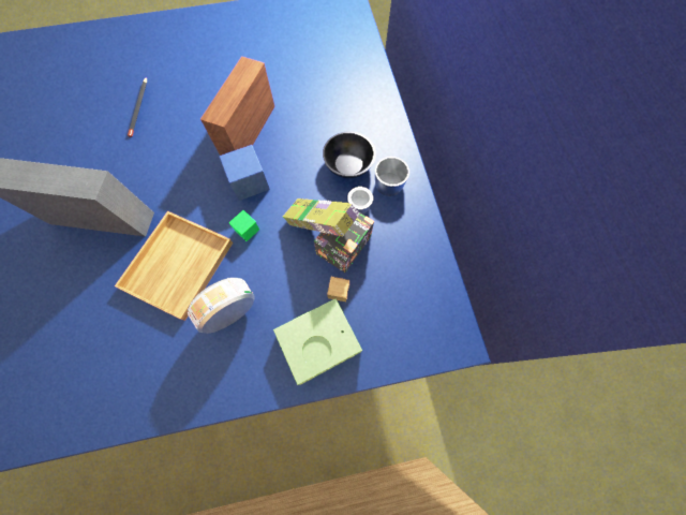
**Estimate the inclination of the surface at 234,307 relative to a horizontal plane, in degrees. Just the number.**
89

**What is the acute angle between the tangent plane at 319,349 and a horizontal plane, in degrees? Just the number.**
0

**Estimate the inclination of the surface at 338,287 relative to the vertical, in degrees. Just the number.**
90

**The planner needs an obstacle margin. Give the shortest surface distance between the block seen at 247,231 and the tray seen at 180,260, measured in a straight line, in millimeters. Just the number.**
16

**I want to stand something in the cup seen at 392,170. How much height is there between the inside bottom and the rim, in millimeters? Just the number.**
38

